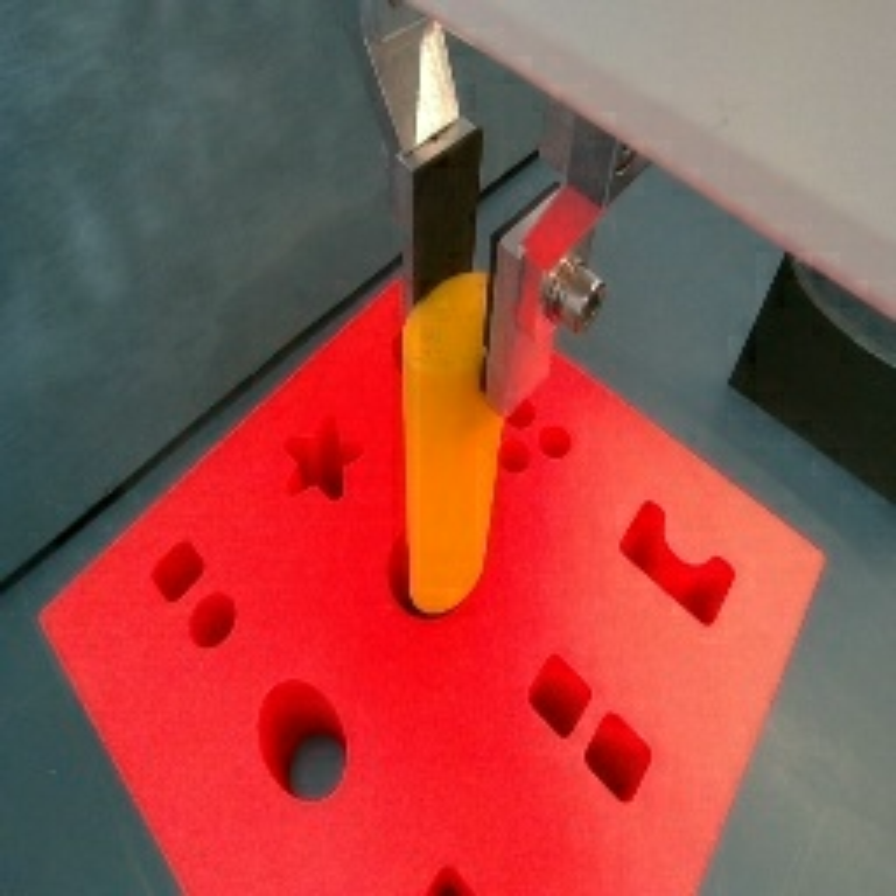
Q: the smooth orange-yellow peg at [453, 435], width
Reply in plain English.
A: 1.1 inches or so.
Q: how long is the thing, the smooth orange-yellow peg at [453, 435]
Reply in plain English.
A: Estimated 3.9 inches.
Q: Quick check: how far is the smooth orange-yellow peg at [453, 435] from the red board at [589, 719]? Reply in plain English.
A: 3.9 inches or so.
